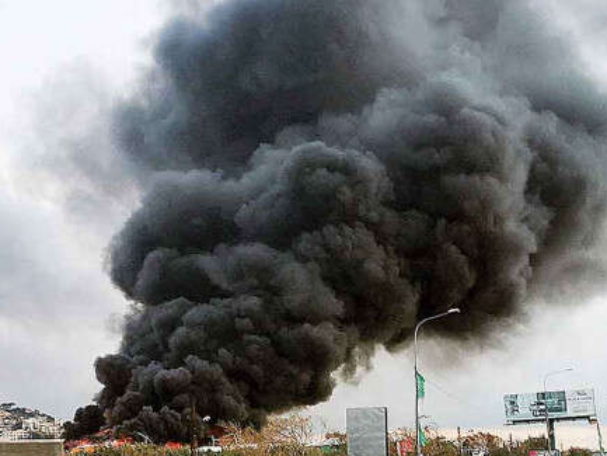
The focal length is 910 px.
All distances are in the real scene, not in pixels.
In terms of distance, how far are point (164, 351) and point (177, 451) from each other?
683 centimetres

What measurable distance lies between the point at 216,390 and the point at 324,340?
6.51 metres

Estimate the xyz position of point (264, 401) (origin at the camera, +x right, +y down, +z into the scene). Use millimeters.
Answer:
(-2148, 9526, 49633)

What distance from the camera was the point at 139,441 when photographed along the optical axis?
1815 inches

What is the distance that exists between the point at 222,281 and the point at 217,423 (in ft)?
24.9

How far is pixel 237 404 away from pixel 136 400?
16.7 feet

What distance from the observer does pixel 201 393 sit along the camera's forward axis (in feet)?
147

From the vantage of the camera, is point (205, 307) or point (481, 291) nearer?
point (205, 307)

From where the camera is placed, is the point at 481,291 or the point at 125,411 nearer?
the point at 125,411

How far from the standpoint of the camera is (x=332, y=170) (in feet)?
159

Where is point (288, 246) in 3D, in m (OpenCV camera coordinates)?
(-0.87, 1.04, 51.55)

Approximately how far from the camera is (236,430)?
48383 millimetres

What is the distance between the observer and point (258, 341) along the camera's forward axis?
47.3 metres

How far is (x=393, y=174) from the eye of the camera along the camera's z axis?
173 ft

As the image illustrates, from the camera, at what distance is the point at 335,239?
48.8 m

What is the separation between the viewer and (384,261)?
167ft

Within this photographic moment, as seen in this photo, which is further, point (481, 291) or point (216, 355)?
point (481, 291)

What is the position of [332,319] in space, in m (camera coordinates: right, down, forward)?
(1.64, 5.07, 50.37)

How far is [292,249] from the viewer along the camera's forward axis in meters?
50.9

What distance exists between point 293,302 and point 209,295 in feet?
22.8

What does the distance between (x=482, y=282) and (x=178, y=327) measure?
19.2 metres
